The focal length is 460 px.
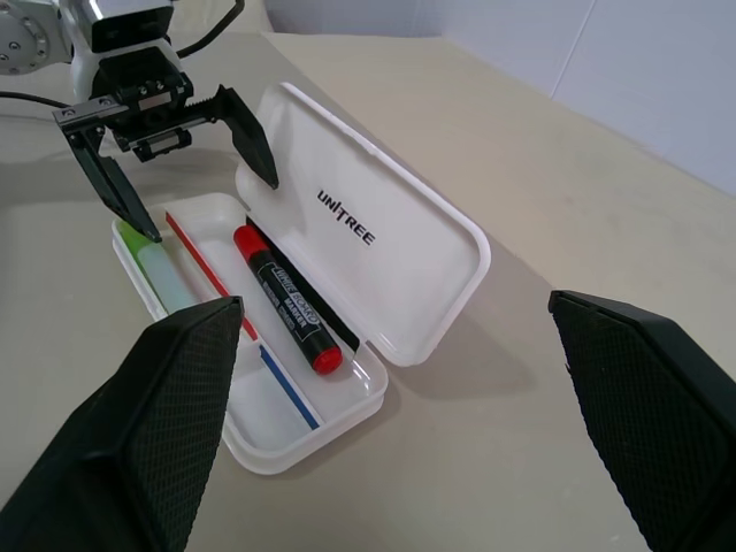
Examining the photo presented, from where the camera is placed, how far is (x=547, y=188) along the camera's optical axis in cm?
50.6

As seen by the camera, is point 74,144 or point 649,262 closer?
point 74,144

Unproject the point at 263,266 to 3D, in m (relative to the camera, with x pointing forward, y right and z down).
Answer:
(0.294, -0.063, -0.006)

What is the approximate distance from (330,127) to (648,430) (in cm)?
25.6

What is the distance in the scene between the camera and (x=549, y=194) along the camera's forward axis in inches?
19.42

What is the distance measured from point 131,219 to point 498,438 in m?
0.24

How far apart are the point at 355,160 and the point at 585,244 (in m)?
0.26

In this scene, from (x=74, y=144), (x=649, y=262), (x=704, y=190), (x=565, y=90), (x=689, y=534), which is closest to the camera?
(x=689, y=534)

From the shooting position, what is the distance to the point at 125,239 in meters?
0.29

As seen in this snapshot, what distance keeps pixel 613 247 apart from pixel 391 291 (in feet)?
0.91

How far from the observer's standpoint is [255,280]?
1.024 ft

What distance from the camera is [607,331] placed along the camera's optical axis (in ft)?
0.26

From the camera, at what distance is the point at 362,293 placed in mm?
282

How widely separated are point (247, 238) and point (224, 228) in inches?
1.67

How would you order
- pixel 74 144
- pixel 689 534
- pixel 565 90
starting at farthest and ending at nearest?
pixel 565 90 > pixel 74 144 > pixel 689 534

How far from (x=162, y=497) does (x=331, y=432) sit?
177mm

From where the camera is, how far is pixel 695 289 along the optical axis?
394 millimetres

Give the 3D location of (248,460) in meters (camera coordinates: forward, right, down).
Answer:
(0.215, -0.054, 0.087)

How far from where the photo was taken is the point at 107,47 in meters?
0.27

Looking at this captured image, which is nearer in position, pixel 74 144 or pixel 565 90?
pixel 74 144

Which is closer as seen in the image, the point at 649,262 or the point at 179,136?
the point at 179,136

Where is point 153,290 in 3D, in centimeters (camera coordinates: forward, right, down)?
(27.5, -12.7, 0.9)

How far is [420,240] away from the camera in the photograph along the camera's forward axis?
0.822 ft
